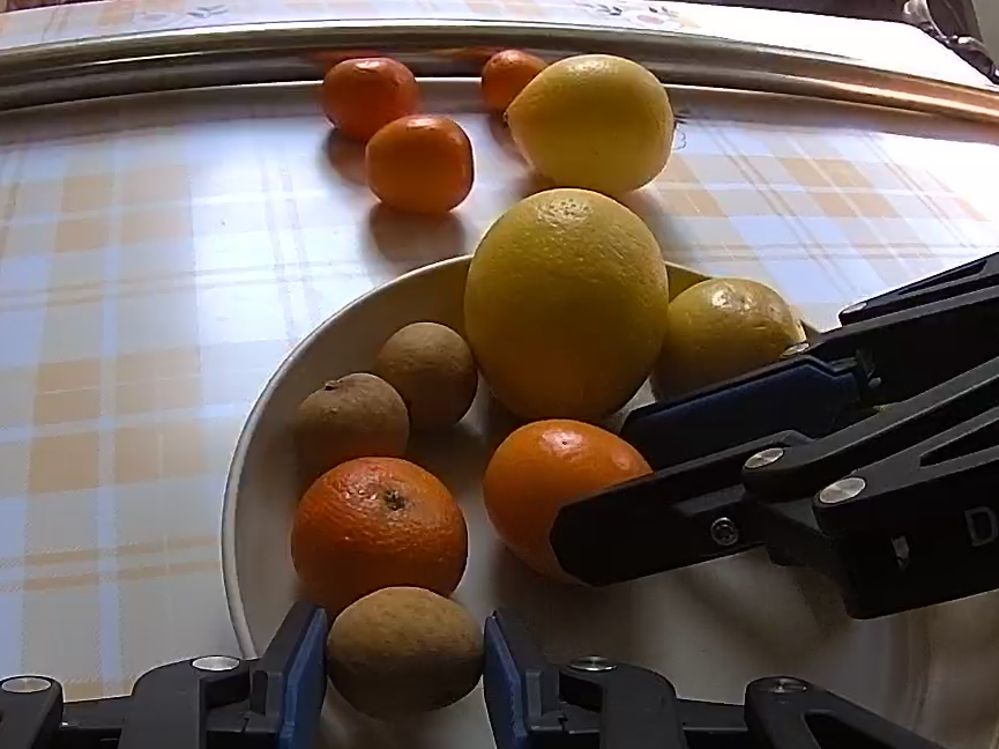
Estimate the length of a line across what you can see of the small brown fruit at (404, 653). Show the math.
Actual size: about 2.2 cm
Edges: (391, 587), (416, 712)
Apparent size = sqrt((416 - 391)^2 + (712 - 587)^2) = 127 px
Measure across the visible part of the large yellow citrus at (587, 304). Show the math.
Actual size: about 5.2 cm
Edges: (464, 304), (666, 304)
Apparent size = 666 - 464 = 202 px
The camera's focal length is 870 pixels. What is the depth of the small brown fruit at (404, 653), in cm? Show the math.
Depth = focal length * actual size / apparent size = 870 * 2.2 / 127 = 15.1 cm
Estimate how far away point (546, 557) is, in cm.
17.8
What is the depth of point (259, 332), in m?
0.256
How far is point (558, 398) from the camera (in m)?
0.209
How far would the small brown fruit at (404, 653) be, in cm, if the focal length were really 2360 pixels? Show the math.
Depth = focal length * actual size / apparent size = 2360 * 2.2 / 127 = 40.9 cm
